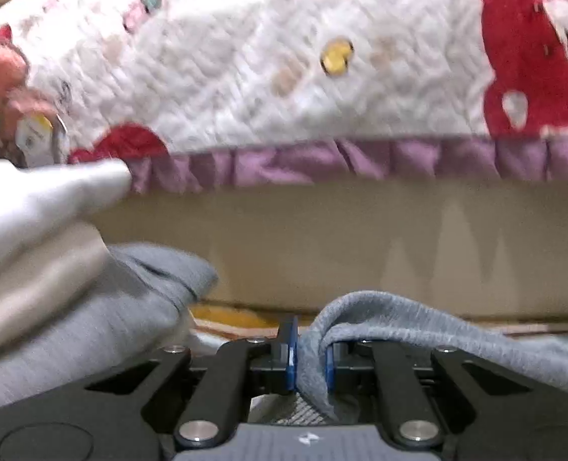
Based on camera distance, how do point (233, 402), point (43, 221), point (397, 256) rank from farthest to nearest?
1. point (397, 256)
2. point (43, 221)
3. point (233, 402)

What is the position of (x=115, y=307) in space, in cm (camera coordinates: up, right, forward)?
(-5.8, -13.0, 26.3)

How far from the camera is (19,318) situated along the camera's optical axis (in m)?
0.187

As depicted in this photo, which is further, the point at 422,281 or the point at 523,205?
the point at 422,281

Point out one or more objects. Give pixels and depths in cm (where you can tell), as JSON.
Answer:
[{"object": "grey garment", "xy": [427, 326]}, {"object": "purple frill", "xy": [310, 162], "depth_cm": 38.5}]

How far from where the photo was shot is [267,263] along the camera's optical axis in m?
0.472

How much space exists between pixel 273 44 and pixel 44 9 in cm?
45.9

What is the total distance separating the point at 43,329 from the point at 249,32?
1.168ft

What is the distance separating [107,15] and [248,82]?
0.263 metres

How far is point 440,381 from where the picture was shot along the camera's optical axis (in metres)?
0.082

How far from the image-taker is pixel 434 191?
1.289 ft

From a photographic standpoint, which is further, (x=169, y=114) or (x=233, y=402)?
(x=169, y=114)

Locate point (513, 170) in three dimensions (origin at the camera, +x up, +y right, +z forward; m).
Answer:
(0.065, 0.245, 0.345)

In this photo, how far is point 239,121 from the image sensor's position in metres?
0.399

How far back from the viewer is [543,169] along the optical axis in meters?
0.322

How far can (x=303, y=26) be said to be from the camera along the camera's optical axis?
0.363 metres

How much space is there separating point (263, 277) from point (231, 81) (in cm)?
24.4

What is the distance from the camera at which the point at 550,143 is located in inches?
12.11
